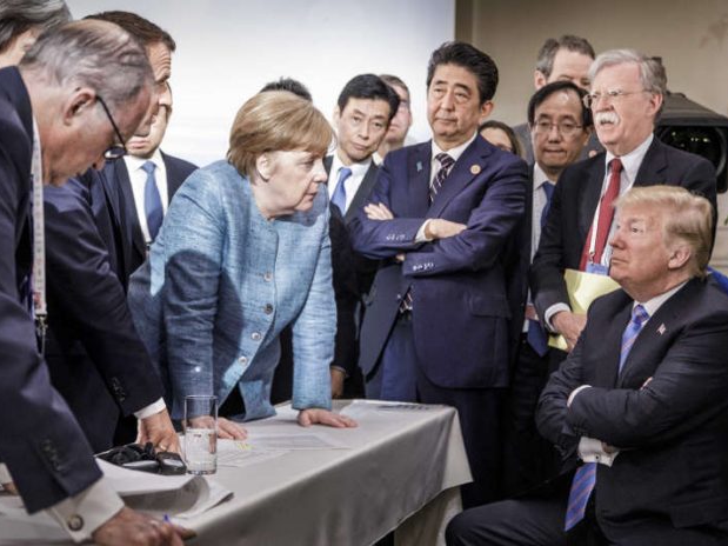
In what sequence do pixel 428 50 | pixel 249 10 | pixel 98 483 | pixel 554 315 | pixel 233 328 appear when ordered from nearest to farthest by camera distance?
pixel 98 483
pixel 233 328
pixel 554 315
pixel 249 10
pixel 428 50

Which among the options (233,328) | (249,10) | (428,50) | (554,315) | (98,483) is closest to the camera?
(98,483)

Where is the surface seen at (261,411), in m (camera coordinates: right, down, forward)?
(-0.24, 0.33, 2.54)

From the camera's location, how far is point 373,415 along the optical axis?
266cm

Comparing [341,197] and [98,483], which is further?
[341,197]

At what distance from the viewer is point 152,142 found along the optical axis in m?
3.08

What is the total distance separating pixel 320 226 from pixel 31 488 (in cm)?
139

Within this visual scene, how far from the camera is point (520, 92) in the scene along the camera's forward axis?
7.10 meters

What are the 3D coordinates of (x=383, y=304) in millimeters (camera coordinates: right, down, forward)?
(63, 99, 3373)

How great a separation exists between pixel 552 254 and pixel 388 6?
176cm

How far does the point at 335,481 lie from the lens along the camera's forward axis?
6.86ft

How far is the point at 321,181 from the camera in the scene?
2471mm

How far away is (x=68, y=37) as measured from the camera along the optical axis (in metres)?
1.45

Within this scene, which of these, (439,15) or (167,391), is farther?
(439,15)

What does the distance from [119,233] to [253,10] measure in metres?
1.56

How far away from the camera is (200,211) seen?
7.72 ft

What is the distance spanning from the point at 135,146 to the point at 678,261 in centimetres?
152

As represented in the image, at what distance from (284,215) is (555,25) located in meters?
4.89

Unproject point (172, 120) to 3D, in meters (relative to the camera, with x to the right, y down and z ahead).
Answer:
(-0.64, -0.51, 3.54)

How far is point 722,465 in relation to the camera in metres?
2.39

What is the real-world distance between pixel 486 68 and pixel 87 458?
2.59 metres

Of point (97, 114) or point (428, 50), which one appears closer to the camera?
point (97, 114)

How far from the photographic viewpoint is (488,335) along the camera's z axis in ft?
10.8
